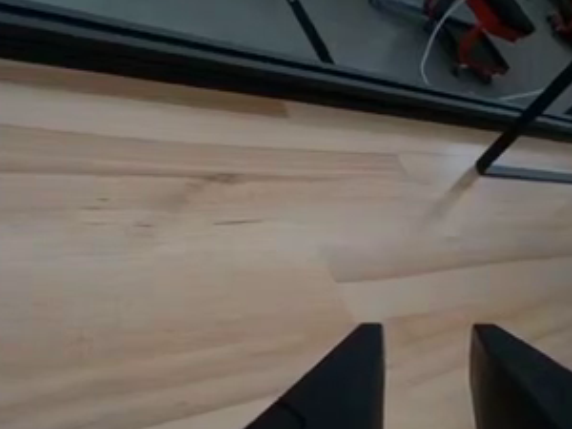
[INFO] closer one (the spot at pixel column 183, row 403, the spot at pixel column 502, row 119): the spot at pixel column 183, row 403
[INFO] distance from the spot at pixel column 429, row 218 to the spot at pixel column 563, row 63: 339.7 cm
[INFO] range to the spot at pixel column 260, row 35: 210.4 cm
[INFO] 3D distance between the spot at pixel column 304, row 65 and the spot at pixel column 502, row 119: 20.8 cm
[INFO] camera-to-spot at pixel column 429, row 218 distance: 38.4 cm
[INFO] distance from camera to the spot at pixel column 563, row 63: 332.8 cm
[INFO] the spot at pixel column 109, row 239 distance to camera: 26.2 cm
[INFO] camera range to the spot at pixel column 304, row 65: 40.4 cm
